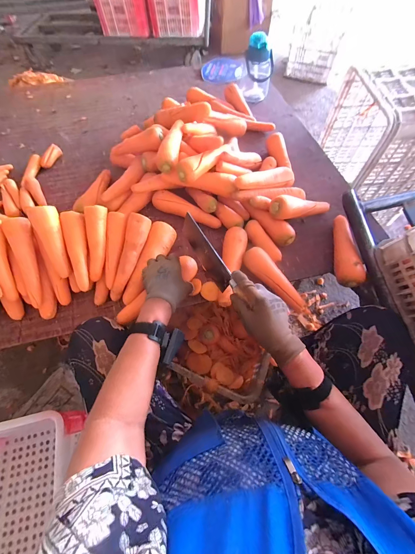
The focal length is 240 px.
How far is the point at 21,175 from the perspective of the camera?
2.473 ft

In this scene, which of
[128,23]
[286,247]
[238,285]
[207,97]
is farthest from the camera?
[128,23]

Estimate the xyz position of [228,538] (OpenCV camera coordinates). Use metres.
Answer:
(0.017, 0.215, 0.193)

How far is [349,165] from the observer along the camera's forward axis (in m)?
1.094

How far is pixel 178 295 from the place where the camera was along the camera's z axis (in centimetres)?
47.3

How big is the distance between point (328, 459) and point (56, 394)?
2.717 feet

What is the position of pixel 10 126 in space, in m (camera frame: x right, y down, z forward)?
(-0.748, -0.571, 0.894)

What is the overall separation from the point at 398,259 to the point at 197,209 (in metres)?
0.474

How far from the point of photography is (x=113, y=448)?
0.282 m

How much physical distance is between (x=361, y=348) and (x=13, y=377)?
105.0 centimetres

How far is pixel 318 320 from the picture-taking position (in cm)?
87.6

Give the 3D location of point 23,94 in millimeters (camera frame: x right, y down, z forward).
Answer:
(-770, -763, 982)

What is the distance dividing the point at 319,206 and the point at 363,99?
0.569 metres

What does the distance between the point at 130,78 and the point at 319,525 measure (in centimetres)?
141.6

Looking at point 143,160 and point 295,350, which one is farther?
point 143,160

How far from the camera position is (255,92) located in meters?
0.961

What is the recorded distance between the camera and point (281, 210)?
577mm

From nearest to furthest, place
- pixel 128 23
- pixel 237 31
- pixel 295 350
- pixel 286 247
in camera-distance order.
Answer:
pixel 295 350, pixel 286 247, pixel 128 23, pixel 237 31

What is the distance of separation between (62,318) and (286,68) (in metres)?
2.094

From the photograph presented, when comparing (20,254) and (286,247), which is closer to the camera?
(20,254)

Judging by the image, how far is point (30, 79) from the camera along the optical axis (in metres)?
1.091

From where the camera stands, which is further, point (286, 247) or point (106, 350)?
point (286, 247)

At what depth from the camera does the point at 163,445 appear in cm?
40.5
